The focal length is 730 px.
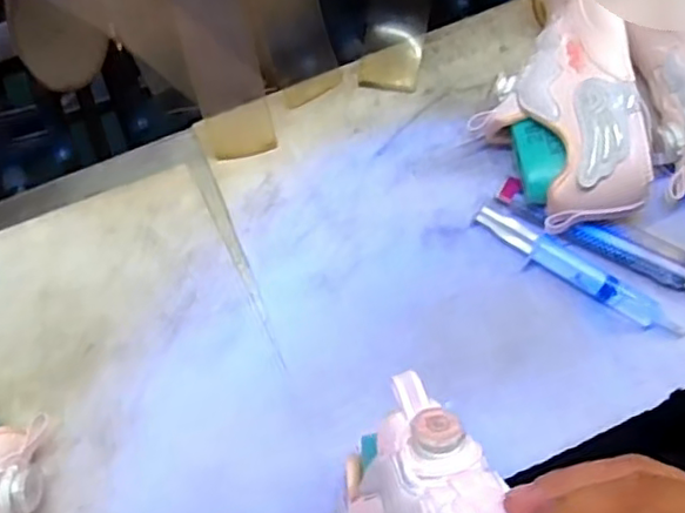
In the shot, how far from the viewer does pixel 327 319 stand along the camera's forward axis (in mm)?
457

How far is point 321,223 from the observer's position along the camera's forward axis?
1.576ft

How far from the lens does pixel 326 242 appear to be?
1.558 ft

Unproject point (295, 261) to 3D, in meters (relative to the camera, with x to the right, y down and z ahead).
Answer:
(-0.030, 0.002, 0.470)

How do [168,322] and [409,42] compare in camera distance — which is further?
[409,42]

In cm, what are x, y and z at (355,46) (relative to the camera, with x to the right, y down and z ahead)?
(1.1, -16.9, 57.4)

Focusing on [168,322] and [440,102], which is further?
[440,102]

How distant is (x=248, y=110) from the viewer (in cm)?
48.7

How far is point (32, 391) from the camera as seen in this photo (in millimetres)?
453

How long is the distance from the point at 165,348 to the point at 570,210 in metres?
0.260

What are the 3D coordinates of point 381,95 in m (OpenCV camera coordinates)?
(0.028, -0.116, 0.514)

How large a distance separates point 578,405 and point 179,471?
0.234 metres

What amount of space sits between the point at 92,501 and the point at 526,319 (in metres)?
0.272

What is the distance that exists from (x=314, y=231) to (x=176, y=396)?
0.430 ft

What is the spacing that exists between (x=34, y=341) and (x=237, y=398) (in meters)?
0.134

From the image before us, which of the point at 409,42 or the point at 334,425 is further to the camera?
the point at 409,42

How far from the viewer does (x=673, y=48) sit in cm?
44.8

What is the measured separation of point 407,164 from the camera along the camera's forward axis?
1.615ft

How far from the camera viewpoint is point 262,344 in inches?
17.84

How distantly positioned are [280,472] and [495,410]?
0.423 ft

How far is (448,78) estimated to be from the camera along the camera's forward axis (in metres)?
0.514
